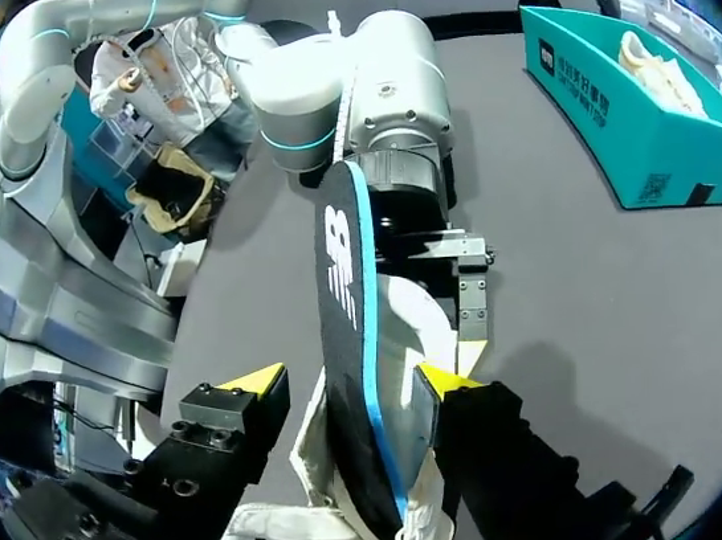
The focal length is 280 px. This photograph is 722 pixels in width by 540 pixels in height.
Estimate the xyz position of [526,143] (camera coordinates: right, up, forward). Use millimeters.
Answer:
(220, 165, 296)

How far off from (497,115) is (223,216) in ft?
1.61

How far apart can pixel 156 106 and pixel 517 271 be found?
135.3cm

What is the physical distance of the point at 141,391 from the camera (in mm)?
545

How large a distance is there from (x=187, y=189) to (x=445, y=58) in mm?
1859

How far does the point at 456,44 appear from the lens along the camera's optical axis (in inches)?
19.95

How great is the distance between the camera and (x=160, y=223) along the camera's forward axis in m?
1.48

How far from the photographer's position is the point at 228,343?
32.1 cm

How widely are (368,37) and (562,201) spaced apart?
0.27 metres

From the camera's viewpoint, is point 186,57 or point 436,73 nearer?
point 436,73

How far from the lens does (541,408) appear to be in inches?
6.80

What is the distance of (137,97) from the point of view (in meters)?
0.72

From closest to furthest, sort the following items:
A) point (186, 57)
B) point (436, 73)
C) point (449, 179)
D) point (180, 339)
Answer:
point (436, 73) < point (449, 179) < point (180, 339) < point (186, 57)

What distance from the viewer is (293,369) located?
0.27m

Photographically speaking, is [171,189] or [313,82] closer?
[313,82]

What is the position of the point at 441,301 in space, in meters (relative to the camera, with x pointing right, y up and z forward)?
(0.074, -0.028, 0.249)

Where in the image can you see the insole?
(345, 344)

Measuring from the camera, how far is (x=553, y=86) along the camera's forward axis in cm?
29.3
